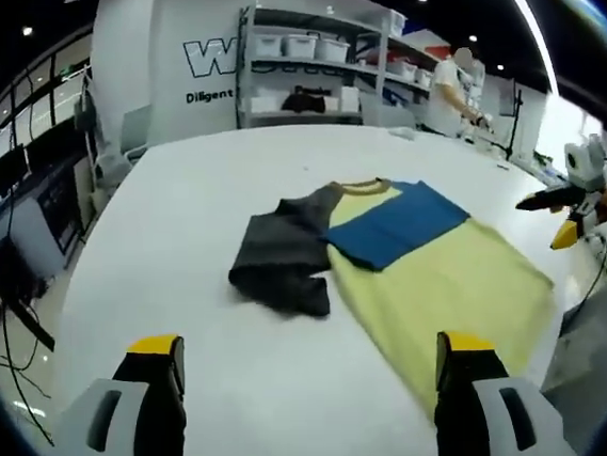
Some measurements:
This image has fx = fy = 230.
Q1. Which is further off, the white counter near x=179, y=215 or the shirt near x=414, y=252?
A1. the white counter

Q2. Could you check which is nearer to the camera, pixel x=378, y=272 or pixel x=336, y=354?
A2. pixel x=336, y=354

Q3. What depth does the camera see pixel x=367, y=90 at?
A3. roughly 270.8 cm

